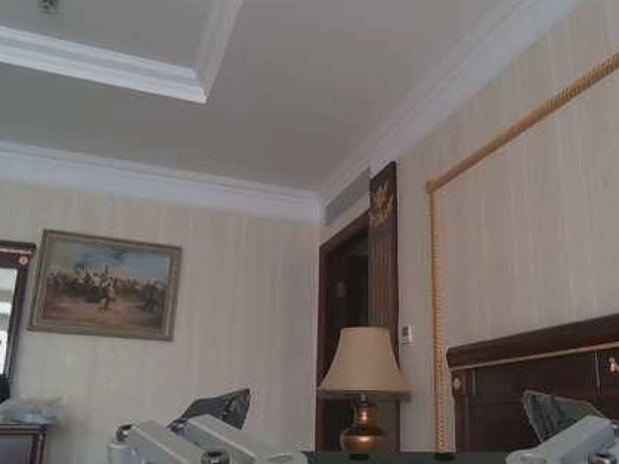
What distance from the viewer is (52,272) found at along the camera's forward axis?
355.7 cm

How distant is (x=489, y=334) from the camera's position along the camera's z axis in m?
2.13

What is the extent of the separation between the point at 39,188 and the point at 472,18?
8.951 feet

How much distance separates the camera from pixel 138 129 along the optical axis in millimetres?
3427

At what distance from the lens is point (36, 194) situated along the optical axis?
12.072ft

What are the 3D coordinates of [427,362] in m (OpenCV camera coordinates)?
(0.532, 0.589, 2.538)

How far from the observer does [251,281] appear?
12.987 feet

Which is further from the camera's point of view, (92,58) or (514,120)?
(92,58)

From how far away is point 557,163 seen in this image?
6.306 ft

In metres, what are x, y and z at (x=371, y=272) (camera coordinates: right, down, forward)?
(0.351, 0.230, 3.228)

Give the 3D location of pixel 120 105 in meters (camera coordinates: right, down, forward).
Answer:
(-0.993, -0.664, 3.197)

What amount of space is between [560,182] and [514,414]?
79.8cm

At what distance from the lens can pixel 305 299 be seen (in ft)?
13.27

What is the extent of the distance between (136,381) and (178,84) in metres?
1.76

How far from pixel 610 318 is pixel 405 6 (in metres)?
1.48

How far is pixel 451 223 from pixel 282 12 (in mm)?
1134

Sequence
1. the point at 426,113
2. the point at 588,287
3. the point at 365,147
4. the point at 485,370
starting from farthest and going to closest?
the point at 365,147, the point at 426,113, the point at 485,370, the point at 588,287

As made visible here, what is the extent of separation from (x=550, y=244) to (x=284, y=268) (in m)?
2.40

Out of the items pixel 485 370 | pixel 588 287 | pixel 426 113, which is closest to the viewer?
pixel 588 287

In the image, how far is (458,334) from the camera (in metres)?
2.34

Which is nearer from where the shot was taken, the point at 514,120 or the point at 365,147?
the point at 514,120

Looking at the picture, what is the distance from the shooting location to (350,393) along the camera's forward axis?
250.9 cm

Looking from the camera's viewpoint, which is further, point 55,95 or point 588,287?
point 55,95
